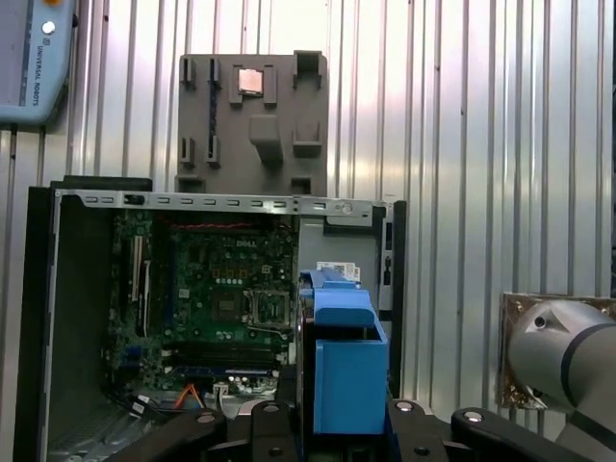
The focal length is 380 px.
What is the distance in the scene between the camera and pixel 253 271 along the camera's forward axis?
20.24 inches

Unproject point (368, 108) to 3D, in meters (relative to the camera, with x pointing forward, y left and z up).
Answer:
(0.544, -0.089, 0.182)

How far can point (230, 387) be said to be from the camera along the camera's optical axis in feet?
1.621

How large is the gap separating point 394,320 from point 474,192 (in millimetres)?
276

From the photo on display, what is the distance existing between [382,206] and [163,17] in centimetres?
43.6

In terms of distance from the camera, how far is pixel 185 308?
20.17 inches

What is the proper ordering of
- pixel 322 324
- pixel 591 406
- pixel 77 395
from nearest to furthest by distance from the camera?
pixel 322 324 < pixel 591 406 < pixel 77 395

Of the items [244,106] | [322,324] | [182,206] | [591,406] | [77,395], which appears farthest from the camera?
[244,106]

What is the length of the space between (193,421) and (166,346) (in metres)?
0.434

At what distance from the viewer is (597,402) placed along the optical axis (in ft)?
1.277

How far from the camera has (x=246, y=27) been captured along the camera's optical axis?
54.5 cm

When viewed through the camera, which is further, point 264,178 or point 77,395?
point 264,178

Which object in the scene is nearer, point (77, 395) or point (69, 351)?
point (69, 351)

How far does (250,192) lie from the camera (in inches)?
20.89

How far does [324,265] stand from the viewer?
37.5 cm

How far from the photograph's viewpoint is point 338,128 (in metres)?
0.543

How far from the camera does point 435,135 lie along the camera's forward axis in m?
0.548

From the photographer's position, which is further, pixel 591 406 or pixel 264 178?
pixel 264 178

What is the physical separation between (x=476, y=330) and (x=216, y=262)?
1.234ft

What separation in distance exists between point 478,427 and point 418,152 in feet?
1.595

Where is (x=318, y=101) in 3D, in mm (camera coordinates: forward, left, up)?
(537, -17, 188)

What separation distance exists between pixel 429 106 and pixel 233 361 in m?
0.447

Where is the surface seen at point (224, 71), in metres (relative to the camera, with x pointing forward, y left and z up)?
(0.529, 0.113, 0.228)
